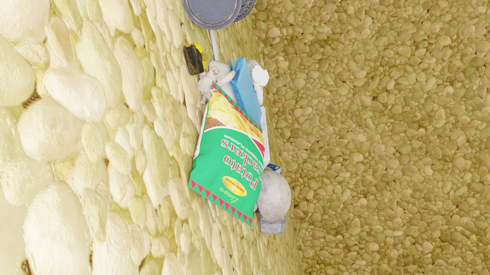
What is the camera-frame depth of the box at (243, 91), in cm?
97.7
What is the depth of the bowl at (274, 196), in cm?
113.5
